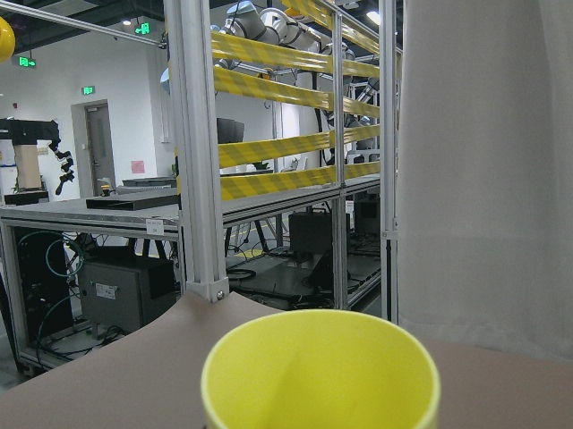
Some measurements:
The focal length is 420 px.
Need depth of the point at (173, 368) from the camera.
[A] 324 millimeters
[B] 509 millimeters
A
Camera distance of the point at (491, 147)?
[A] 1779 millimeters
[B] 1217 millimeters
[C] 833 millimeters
C
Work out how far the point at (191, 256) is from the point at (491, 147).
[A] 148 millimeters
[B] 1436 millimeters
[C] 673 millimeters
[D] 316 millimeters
C
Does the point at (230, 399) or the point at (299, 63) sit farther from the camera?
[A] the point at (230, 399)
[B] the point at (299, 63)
B
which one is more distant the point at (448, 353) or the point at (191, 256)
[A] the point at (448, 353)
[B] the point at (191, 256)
B
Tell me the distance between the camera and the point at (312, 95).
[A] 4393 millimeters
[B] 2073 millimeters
B
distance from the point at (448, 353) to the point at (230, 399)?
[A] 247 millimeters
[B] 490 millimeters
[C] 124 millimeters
A
